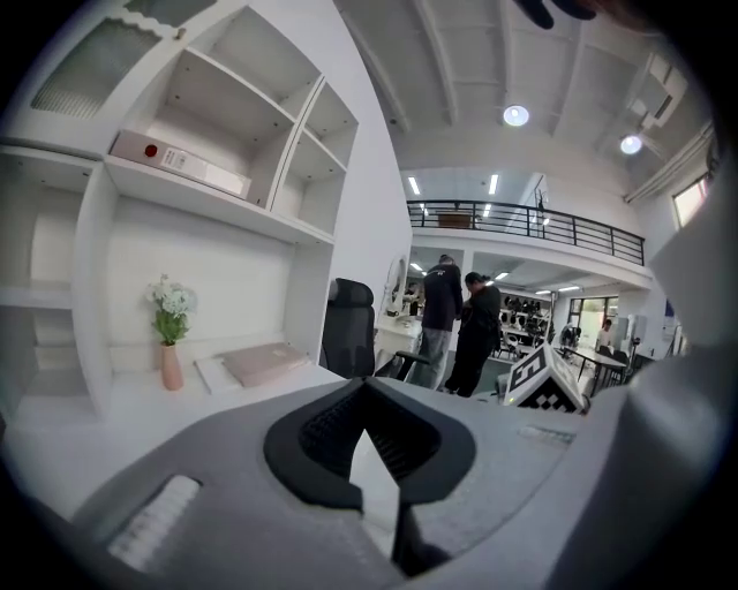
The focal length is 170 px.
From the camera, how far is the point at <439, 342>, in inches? About 60.0 in.
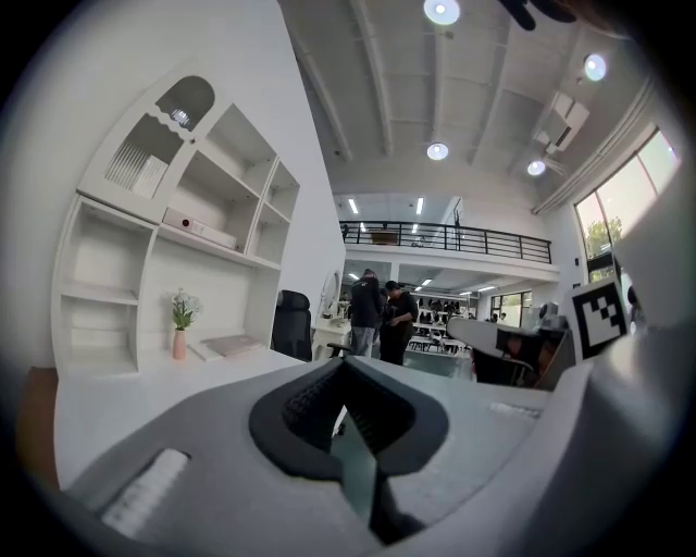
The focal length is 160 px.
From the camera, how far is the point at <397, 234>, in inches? About 183.9 in.
